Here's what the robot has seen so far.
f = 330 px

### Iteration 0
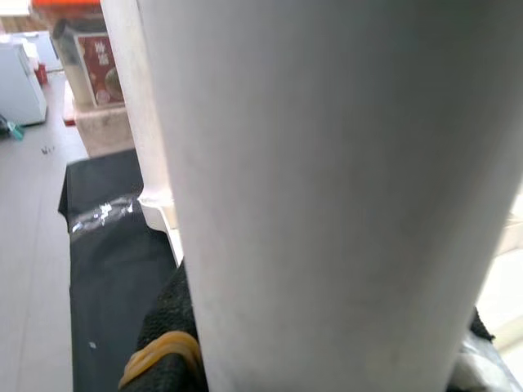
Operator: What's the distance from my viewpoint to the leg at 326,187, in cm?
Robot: 4.7 centimeters.

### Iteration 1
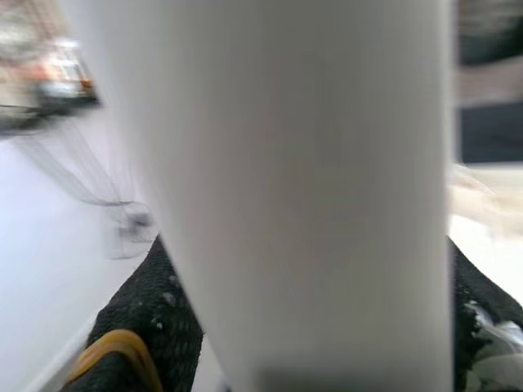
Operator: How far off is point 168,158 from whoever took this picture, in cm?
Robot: 5.6 centimeters.
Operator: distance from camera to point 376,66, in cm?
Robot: 4.8 centimeters.
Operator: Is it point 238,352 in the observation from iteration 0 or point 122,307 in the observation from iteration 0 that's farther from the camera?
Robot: Point 122,307 in the observation from iteration 0.
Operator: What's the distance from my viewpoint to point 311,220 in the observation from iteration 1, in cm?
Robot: 5.7 centimeters.

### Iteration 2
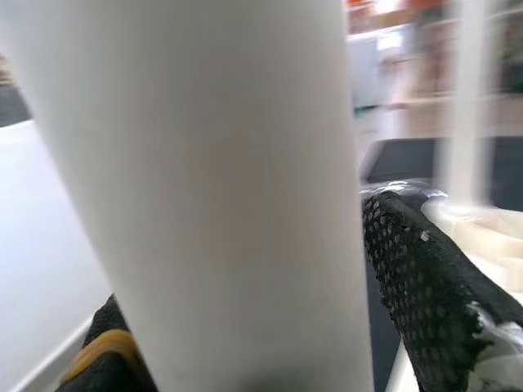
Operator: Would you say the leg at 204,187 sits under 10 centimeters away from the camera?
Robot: Yes.
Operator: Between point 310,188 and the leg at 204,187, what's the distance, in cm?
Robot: 1.9 centimeters.
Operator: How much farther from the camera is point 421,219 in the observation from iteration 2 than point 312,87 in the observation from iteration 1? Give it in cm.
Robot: 2.5 centimeters.
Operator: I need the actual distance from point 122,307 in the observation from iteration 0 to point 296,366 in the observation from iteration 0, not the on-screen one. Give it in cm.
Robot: 27.3 centimeters.
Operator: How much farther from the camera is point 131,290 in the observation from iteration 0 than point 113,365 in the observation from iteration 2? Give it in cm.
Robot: 24.8 centimeters.
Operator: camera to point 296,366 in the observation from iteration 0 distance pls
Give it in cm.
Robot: 6.2 centimeters.
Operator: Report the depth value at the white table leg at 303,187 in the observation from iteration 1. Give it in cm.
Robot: 5.5 centimeters.
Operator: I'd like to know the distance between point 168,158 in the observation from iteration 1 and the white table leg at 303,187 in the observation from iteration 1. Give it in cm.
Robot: 2.3 centimeters.
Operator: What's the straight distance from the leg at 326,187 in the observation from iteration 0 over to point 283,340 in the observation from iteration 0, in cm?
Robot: 3.1 centimeters.
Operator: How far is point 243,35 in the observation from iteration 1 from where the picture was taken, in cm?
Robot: 4.5 centimeters.
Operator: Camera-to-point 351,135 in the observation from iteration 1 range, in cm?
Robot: 5.2 centimeters.
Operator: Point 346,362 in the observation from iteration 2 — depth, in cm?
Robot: 6.4 centimeters.
